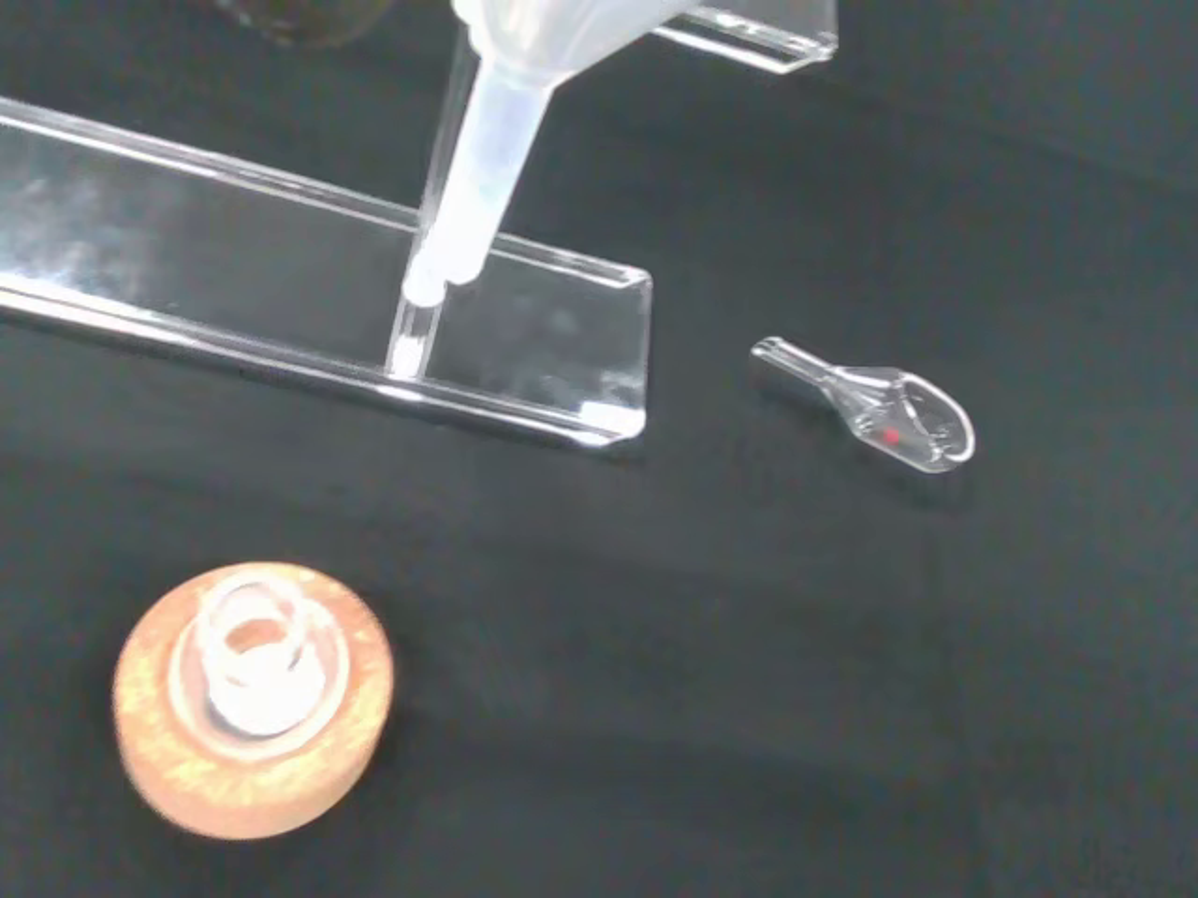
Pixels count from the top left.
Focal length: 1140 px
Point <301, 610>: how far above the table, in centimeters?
4.3 centimeters

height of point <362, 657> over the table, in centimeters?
3.0 centimeters

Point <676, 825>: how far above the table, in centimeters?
0.0 centimeters

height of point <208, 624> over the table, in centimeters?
4.9 centimeters

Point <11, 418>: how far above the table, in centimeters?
0.0 centimeters

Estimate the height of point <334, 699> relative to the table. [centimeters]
3.4 centimeters

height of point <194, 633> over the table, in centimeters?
4.1 centimeters

